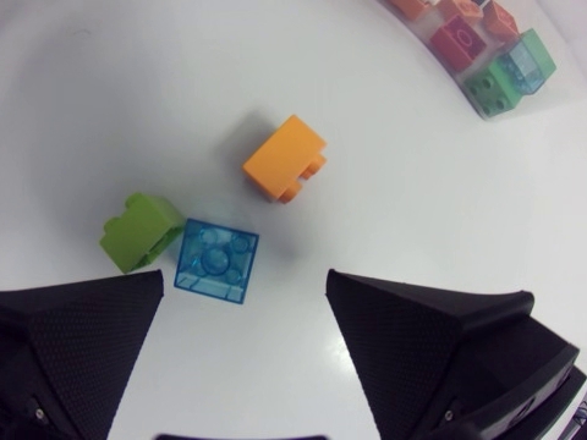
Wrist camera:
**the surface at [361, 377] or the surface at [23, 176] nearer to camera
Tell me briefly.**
The surface at [361, 377], it seems.

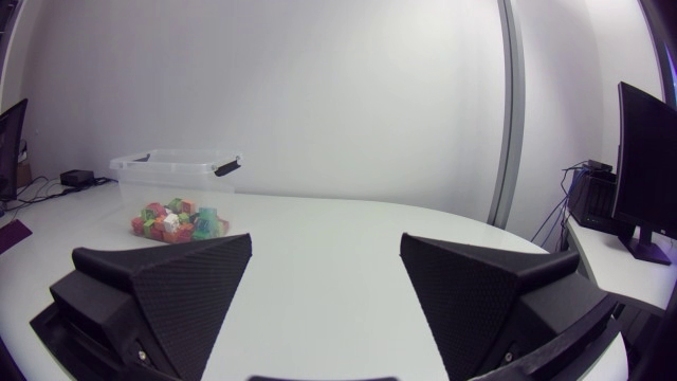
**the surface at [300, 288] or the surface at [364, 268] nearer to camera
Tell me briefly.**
The surface at [300, 288], it seems.

